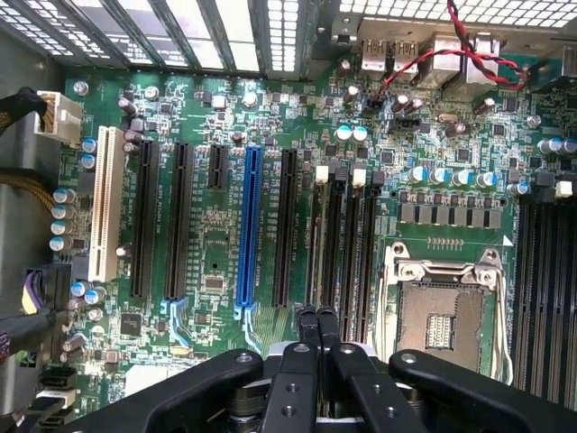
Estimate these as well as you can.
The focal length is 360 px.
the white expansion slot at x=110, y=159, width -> Close to 0.6 in.
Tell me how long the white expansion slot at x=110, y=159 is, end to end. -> close to 3.4 in
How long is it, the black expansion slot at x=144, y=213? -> That's around 3.4 in.
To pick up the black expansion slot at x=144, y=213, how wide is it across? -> Something like 0.5 in.
